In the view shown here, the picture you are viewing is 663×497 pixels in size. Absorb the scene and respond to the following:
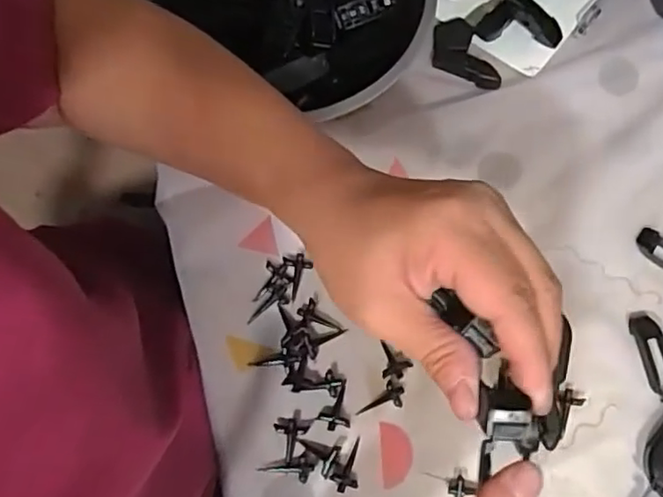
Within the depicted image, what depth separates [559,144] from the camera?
0.42 meters

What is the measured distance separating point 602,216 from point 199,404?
29.3 centimetres

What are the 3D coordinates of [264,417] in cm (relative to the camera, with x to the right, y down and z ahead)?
(-3.9, 10.6, 40.0)

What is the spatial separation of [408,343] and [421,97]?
0.27 m

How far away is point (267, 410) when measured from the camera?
0.40m

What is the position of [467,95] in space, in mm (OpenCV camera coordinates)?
(102, -114, 442)

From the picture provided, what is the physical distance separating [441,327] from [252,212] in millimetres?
236

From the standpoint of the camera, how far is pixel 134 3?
0.32 metres

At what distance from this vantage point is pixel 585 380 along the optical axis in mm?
384

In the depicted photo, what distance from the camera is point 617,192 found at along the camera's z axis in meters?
0.41

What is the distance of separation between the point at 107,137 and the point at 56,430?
0.494 ft

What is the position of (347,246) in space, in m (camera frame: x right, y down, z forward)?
(0.007, -0.001, 0.238)

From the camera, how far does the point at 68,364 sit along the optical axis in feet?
0.89

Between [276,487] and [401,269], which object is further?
[276,487]

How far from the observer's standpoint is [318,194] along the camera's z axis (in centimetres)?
25.1

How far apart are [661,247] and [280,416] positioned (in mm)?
283

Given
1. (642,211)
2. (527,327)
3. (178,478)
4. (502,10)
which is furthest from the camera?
(502,10)

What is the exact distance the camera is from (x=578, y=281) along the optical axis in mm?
393

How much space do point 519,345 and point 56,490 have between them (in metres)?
0.19

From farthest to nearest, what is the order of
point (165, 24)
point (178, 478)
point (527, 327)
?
point (178, 478) > point (165, 24) > point (527, 327)

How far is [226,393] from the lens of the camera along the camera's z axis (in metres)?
0.41

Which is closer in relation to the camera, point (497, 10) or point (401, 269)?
point (401, 269)

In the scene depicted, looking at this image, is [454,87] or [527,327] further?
[454,87]
